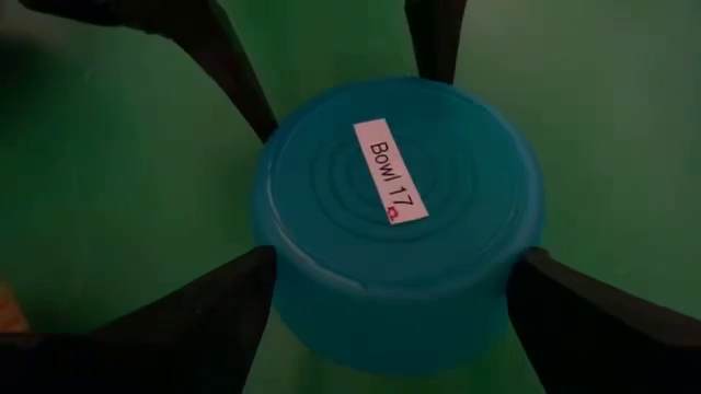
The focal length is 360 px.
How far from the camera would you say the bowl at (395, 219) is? approximately 10.1 cm
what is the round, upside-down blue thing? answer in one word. bowl
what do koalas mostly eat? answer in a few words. mostly eucalyptus leaves
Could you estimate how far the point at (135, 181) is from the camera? approximately 17.4 cm
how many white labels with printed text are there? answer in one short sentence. there is one label.
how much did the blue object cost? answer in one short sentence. i can't tell its price from the photo.
